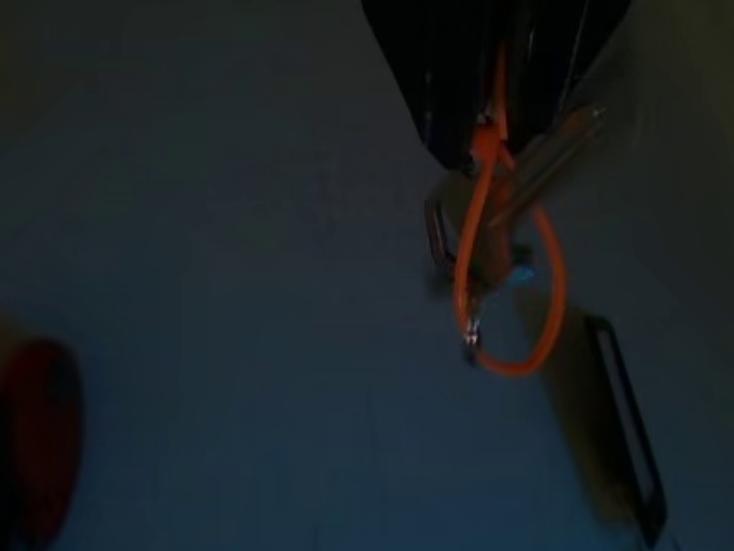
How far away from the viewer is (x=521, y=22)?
77 millimetres

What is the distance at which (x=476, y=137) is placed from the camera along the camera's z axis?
9.4 cm

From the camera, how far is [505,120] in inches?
3.57

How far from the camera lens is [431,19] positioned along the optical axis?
76mm

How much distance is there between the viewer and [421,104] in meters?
0.088

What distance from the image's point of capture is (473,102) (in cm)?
8.7

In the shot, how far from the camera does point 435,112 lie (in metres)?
0.089
